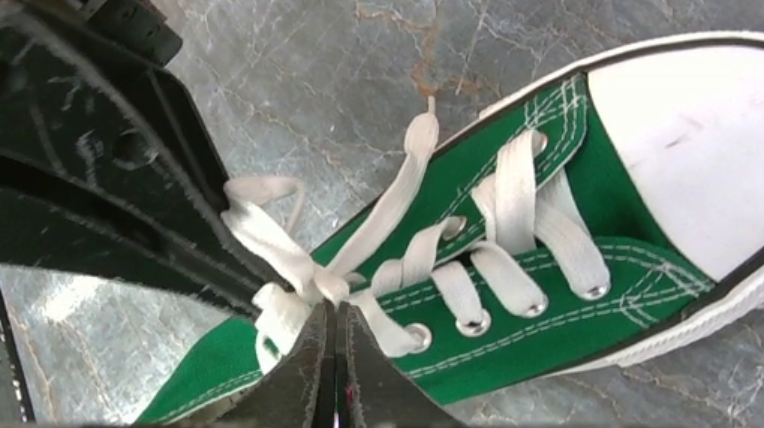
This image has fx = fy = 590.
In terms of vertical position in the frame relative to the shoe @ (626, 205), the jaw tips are further down.
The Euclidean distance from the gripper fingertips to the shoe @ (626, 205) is 8.4 centimetres.
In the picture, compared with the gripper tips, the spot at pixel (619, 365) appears lower.
